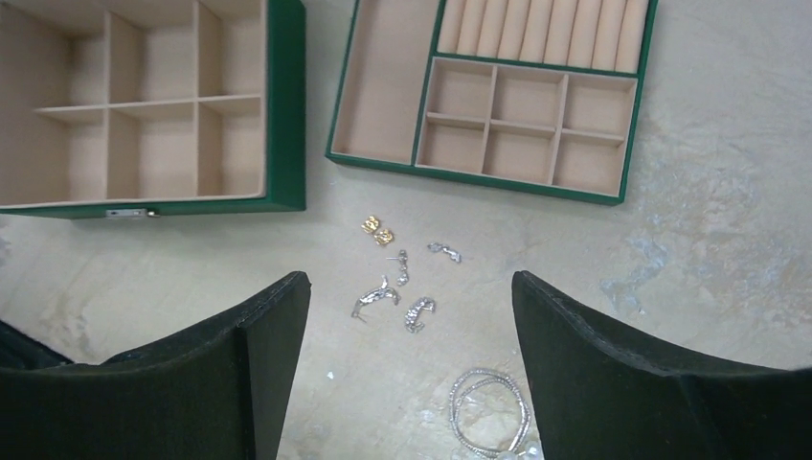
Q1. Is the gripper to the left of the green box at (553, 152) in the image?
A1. Yes.

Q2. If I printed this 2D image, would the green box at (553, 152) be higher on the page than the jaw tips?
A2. Yes.

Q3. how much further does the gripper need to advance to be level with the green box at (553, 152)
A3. 14.5 centimetres.

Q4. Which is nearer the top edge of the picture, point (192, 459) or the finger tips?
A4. The finger tips.

